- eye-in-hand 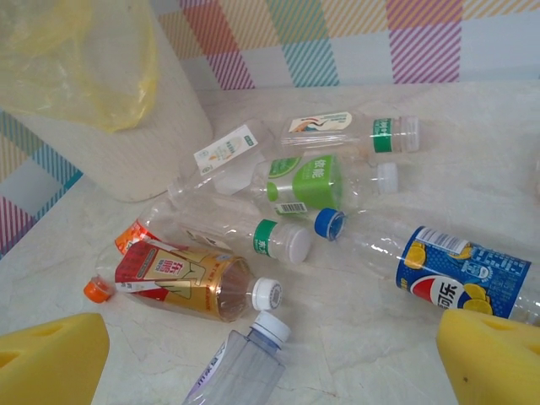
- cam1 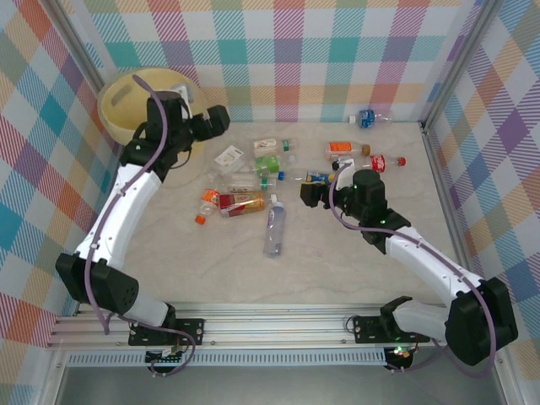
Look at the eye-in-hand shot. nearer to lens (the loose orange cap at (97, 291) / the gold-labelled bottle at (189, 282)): the gold-labelled bottle
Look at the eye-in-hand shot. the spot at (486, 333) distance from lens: 7.2 centimetres
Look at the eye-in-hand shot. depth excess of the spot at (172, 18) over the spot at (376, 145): 22.3 centimetres
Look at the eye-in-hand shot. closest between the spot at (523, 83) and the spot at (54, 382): the spot at (54, 382)
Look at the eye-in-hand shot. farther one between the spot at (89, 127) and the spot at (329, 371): the spot at (89, 127)
